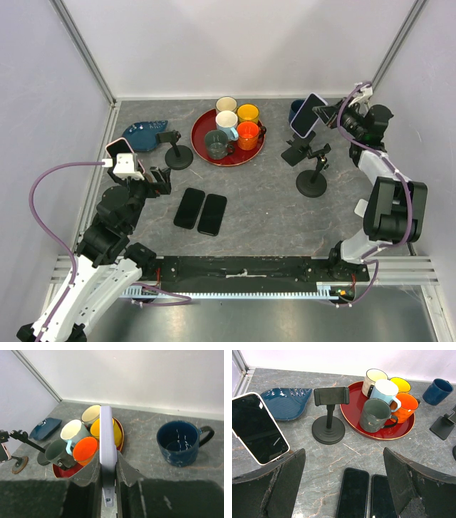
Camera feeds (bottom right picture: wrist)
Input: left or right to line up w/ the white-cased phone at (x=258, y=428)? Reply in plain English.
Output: Left, I think.
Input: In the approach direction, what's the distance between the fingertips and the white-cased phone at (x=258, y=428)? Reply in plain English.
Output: The white-cased phone at (x=258, y=428): 110 mm.
